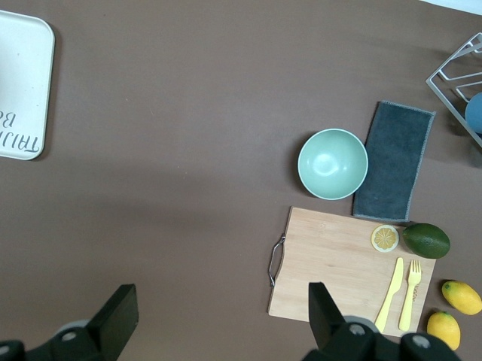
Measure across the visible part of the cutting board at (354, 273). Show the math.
Actual span ~ 32.6 cm
Opposite edges: (281, 261), (428, 286)
Span in pixels = sqrt((428 - 281)**2 + (286 - 261)**2) = 149 px
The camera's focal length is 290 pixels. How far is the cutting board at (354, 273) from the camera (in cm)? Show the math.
Depth = focal length * actual span / span in pixels = 290 * 32.6 / 149 = 63.4 cm
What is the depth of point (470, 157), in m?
0.601
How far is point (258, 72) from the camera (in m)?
0.567
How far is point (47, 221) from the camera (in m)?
0.579
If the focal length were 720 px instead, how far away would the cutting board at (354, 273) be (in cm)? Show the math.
Depth = focal length * actual span / span in pixels = 720 * 32.6 / 149 = 157.5 cm
